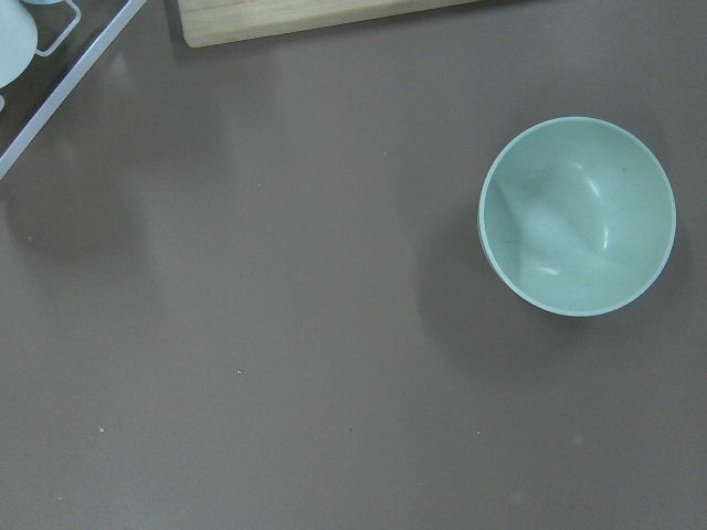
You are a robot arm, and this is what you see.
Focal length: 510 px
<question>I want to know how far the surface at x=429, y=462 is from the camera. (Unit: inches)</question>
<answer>~15.4 inches.</answer>
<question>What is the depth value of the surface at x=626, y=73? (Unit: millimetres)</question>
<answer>~410 millimetres.</answer>
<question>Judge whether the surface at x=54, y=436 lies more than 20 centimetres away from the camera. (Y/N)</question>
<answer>Y.</answer>
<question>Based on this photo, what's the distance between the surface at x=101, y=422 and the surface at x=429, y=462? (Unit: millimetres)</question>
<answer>~248 millimetres.</answer>
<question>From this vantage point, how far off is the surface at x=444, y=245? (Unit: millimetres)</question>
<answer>~399 millimetres.</answer>
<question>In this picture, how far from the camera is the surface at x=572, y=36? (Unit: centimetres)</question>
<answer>~40.9 centimetres.</answer>
